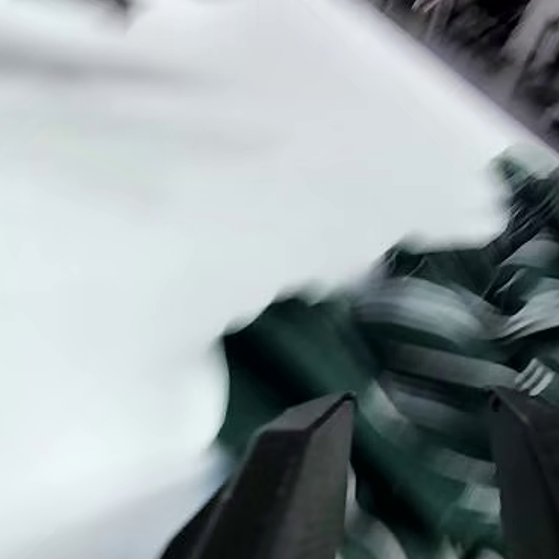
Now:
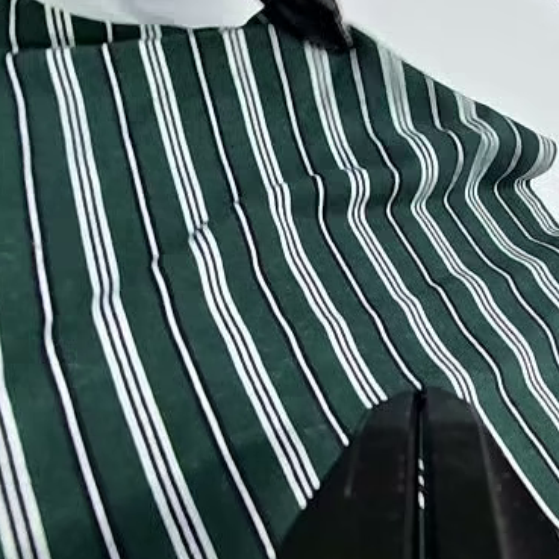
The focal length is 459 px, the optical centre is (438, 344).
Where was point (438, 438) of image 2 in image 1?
on the gripper
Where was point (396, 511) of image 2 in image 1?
on the gripper
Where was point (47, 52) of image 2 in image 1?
moved
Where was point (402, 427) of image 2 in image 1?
on the gripper
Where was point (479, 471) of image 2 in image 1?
on the gripper
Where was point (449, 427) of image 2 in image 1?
on the gripper
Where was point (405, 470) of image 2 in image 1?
on the gripper
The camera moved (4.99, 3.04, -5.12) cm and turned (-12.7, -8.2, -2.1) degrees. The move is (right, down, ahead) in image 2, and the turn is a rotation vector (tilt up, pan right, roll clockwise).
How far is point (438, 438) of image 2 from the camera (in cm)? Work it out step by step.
Same point in image 1: it moves with the camera, so can't triangulate
Depth ≈ 7.4 cm
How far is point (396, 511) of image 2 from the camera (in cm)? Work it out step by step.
Same point in image 1: it moves with the camera, so can't triangulate
Depth ≈ 6.3 cm
